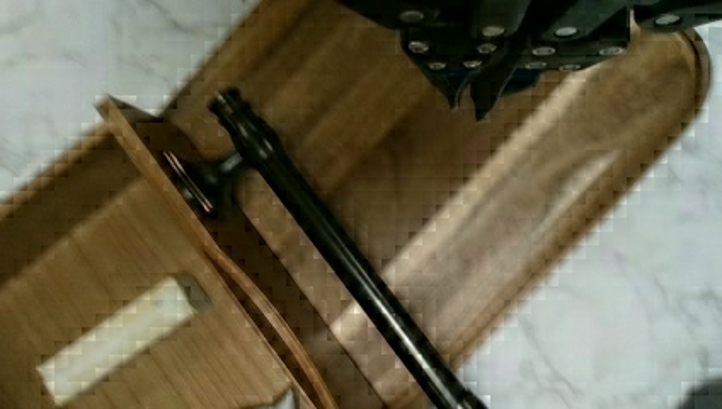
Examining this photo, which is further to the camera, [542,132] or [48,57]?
[48,57]

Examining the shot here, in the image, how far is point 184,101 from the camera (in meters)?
0.434

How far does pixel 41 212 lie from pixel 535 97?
35.7 centimetres

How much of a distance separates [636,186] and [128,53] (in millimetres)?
425

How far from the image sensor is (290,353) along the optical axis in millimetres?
318

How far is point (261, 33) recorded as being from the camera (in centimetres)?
43.3

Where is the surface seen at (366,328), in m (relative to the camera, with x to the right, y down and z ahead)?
(-0.002, 0.097, 0.396)

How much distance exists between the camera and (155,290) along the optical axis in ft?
1.194

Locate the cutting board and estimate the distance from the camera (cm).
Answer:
[477, 196], 39.7 cm

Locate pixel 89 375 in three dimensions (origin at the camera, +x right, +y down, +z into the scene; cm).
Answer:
(-19.4, 12.2, 36.5)

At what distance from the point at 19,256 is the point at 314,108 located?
244 millimetres

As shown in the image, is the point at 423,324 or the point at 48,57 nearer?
the point at 423,324

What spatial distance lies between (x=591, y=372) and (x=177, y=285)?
1.000ft

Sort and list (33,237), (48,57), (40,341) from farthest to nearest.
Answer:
(48,57), (40,341), (33,237)

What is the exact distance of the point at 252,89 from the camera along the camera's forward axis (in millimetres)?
429

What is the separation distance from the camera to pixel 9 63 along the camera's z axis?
0.466 m

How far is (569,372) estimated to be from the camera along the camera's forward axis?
391 mm

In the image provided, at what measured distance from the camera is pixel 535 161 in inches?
15.48
